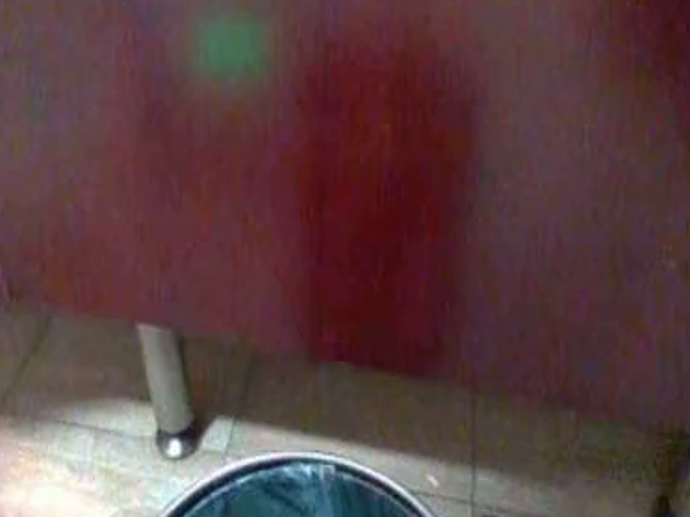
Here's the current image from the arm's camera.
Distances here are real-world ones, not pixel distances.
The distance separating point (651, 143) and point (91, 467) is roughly 62.8 centimetres.
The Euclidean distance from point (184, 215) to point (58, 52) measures 12.7 centimetres.
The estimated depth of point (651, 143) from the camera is 41.2 centimetres.
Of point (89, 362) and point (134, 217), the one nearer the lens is point (134, 217).
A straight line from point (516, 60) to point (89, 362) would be 63.2 centimetres long.
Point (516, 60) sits 40.1 centimetres from the camera.
